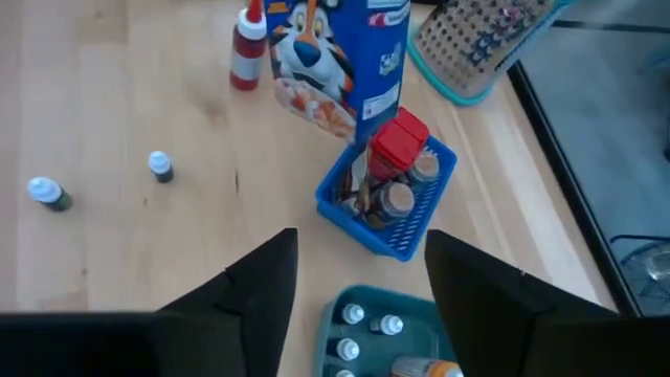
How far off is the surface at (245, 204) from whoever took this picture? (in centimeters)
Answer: 35.7
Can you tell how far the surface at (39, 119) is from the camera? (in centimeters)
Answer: 32.3
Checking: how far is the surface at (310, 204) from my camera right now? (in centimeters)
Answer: 38.1
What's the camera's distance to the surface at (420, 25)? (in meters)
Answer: 0.554
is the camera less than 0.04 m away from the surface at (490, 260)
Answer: nope
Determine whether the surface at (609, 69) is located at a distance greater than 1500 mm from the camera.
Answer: yep
